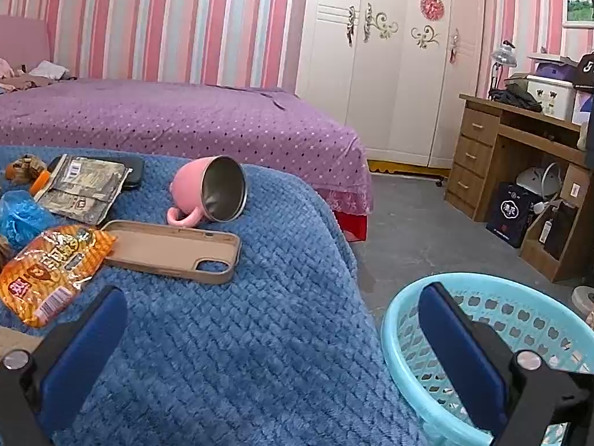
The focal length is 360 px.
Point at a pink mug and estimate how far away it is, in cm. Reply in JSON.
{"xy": [219, 189], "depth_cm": 43.9}
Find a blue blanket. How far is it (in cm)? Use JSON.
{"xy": [245, 415], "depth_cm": 17.6}
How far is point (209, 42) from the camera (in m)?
2.85
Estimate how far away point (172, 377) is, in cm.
19.5
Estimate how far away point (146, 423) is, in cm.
15.9
